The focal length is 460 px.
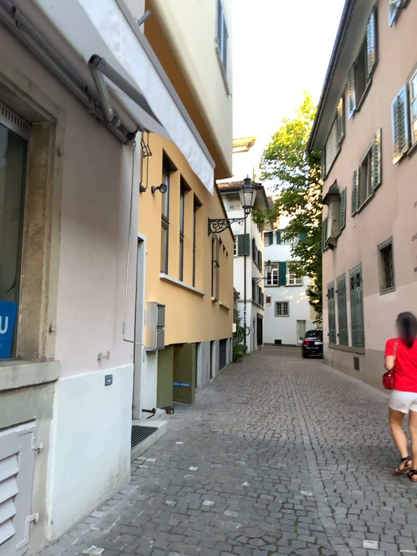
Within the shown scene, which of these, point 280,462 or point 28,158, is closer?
point 28,158

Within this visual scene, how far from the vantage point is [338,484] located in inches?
164

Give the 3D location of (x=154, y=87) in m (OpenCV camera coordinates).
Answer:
(-0.26, -0.91, 2.27)

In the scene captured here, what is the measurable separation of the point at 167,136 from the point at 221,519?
2664 millimetres

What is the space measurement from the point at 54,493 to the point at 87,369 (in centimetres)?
81

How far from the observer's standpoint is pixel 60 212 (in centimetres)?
296

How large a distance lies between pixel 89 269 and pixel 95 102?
3.94ft

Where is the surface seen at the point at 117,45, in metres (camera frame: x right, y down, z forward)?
(-0.34, -0.86, 1.74)

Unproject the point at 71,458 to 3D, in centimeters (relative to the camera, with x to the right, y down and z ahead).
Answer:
(-90, 123, 304)

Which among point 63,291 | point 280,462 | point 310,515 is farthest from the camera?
point 280,462

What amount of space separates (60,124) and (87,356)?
1.60 metres

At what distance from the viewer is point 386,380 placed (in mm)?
4254

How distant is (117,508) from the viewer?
3.34 metres

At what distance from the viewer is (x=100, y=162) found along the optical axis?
142 inches

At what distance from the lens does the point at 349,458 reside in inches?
194

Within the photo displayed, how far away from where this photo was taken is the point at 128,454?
412 cm

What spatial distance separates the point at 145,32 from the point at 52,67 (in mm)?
1008

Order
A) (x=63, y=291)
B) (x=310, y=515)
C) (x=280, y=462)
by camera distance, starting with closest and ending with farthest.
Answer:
(x=63, y=291) < (x=310, y=515) < (x=280, y=462)

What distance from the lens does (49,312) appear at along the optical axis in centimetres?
285

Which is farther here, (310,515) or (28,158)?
(310,515)

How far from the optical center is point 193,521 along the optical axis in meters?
3.25

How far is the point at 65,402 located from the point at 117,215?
161cm
